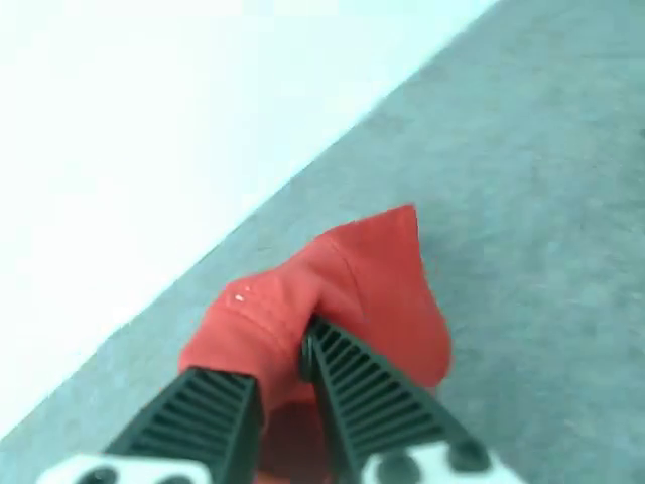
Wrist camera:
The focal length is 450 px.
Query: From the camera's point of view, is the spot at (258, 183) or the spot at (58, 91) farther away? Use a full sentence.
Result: Of the spot at (58, 91) and the spot at (258, 183), the more remote from the camera is the spot at (258, 183).
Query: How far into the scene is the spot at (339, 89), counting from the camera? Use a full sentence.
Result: The spot at (339, 89) lies at roughly 20.4 inches from the camera.
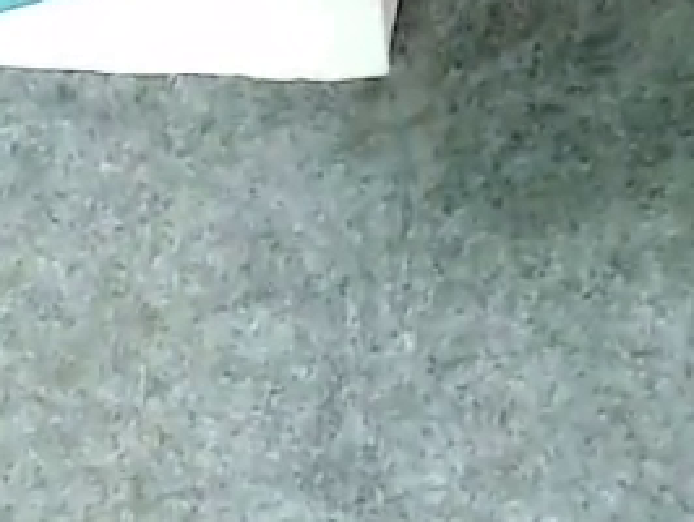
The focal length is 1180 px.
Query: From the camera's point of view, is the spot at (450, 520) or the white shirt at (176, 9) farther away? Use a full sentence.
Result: Of the white shirt at (176, 9) and the spot at (450, 520), the more remote from the camera is the spot at (450, 520).
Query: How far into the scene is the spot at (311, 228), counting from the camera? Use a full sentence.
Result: The spot at (311, 228) lies at roughly 7.1 inches from the camera.
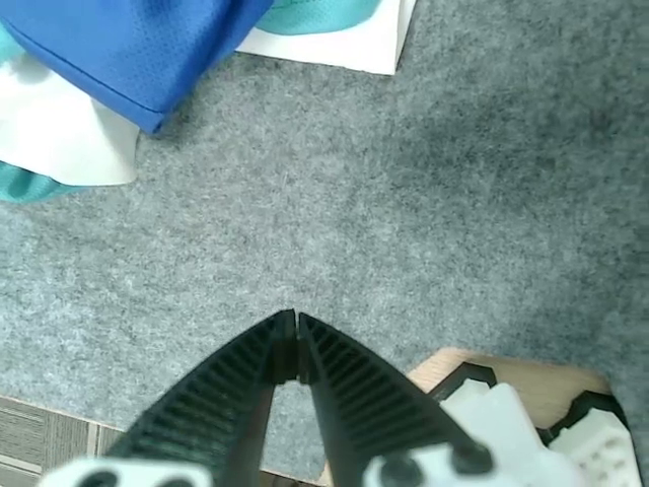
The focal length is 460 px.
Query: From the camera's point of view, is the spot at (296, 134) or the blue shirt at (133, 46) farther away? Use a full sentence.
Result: Of the blue shirt at (133, 46) and the spot at (296, 134), the more remote from the camera is the spot at (296, 134).
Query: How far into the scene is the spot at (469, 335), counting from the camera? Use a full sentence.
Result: The spot at (469, 335) lies at roughly 8.0 inches from the camera.
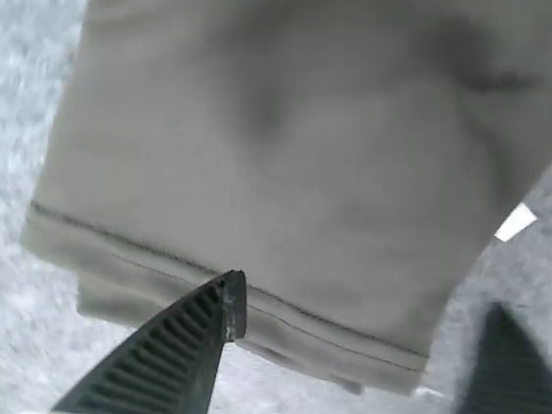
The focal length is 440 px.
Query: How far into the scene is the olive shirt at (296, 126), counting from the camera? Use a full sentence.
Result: The olive shirt at (296, 126) lies at roughly 6.7 inches from the camera.
